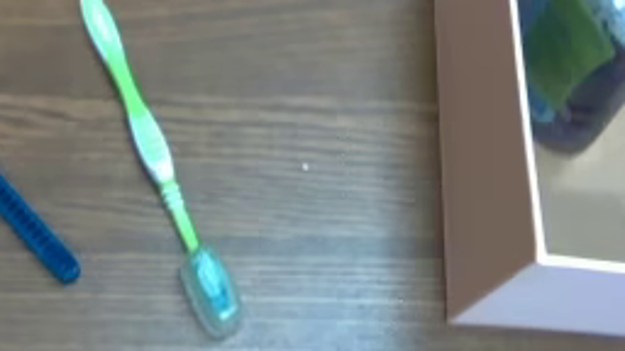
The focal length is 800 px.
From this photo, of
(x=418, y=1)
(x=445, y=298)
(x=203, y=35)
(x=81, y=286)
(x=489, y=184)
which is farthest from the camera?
(x=418, y=1)

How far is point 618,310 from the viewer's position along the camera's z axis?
1.071ft

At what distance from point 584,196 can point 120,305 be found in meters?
0.227

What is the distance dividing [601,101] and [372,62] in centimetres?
11.5

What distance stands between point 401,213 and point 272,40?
11.1 cm

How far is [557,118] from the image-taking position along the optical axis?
0.374 m

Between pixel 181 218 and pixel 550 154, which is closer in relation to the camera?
pixel 181 218

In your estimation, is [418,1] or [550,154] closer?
[550,154]

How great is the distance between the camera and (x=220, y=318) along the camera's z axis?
1.094 ft

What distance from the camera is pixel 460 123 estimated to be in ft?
1.212

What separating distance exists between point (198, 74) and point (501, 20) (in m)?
0.153

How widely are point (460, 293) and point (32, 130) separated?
210 millimetres

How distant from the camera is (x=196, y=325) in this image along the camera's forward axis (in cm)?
35.0

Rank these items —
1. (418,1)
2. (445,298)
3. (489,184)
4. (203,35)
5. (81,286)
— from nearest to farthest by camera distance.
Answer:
(489,184)
(81,286)
(445,298)
(203,35)
(418,1)

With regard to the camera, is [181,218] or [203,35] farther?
[203,35]

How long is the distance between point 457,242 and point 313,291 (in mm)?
68

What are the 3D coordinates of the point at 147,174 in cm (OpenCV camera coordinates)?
(-7.8, -0.1, 37.1)

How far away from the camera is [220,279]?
0.338m

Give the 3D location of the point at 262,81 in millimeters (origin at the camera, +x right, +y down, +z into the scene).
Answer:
(-26, -48, 398)

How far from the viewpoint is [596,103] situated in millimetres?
356

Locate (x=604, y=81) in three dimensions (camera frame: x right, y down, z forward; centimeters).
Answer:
(12.2, -4.0, 33.9)

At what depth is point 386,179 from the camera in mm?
388

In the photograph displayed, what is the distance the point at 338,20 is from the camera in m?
0.419
